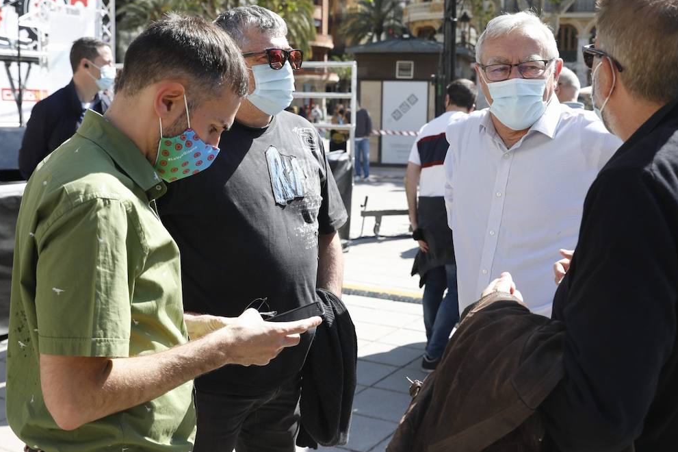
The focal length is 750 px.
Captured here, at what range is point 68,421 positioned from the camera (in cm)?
147

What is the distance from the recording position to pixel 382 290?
7608 mm

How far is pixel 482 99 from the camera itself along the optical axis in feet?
31.9

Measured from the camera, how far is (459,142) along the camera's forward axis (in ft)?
10.6

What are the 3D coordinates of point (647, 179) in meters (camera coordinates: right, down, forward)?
(0.56, -0.08, 1.34)

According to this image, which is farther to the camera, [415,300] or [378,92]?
[378,92]

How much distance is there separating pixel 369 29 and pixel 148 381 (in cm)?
5290

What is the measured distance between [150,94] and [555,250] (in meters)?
1.69

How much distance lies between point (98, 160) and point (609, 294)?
3.39ft

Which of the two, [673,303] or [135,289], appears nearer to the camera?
[673,303]

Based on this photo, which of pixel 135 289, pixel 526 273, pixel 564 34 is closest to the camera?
pixel 135 289

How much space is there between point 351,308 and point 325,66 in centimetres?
386

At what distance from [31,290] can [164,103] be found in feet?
1.57

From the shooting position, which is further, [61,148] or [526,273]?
[526,273]

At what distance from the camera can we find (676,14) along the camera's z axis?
1.44 m

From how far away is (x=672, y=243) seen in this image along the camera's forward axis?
4.36ft

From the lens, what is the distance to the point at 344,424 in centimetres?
260

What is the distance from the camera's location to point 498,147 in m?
2.97

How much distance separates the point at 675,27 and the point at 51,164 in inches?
50.5

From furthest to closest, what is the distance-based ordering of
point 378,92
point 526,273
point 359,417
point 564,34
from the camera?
point 564,34 > point 378,92 > point 359,417 > point 526,273

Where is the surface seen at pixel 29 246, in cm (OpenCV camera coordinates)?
(-62, 4, 153)

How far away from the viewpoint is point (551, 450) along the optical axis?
151 centimetres

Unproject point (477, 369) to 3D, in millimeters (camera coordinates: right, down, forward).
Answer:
(280, 290, 1525)
